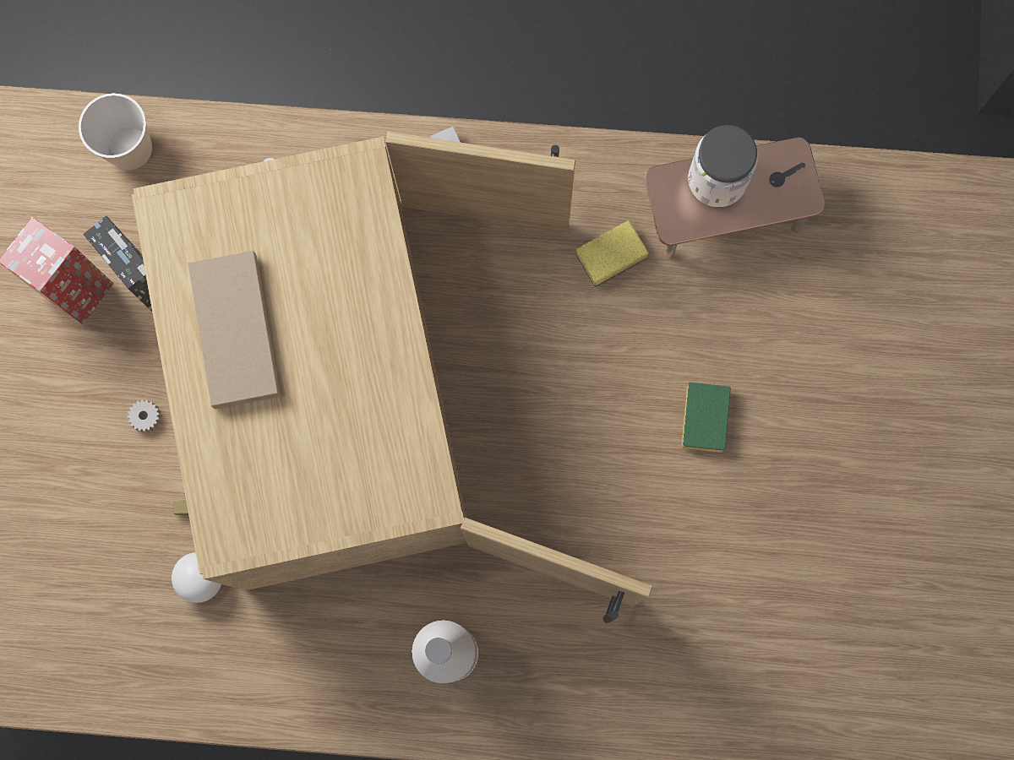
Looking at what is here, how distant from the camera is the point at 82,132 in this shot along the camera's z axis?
2.162 metres

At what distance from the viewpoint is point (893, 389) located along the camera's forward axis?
2.181 metres

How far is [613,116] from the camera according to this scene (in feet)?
9.976

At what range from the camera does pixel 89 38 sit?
3080mm

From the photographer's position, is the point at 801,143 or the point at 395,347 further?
the point at 801,143

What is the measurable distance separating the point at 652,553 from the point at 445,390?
360mm

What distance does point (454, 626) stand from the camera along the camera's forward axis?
1.936m

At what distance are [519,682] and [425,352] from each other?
19.57 inches

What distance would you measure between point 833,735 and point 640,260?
0.690m

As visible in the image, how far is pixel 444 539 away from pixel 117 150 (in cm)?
74.4

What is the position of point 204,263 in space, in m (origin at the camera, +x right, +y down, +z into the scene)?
(-0.363, -0.140, 1.906)

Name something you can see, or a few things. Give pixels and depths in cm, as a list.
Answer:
- bottle (444, 652): 182.7 cm
- jar (722, 165): 201.5 cm

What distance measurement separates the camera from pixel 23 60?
10.084ft

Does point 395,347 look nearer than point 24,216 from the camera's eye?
Yes

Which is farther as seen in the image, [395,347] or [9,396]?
[9,396]

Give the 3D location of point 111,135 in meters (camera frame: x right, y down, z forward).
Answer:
(-0.561, -0.347, 2.249)

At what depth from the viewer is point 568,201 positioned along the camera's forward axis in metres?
2.078

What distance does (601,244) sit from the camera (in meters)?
2.194
